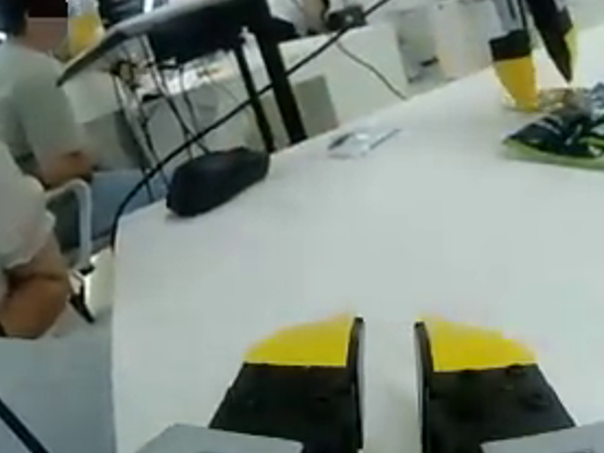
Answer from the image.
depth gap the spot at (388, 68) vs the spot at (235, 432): 1.900 meters
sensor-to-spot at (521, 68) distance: 0.300 meters
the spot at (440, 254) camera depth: 0.204 meters
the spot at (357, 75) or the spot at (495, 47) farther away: the spot at (357, 75)
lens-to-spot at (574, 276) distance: 0.153 meters
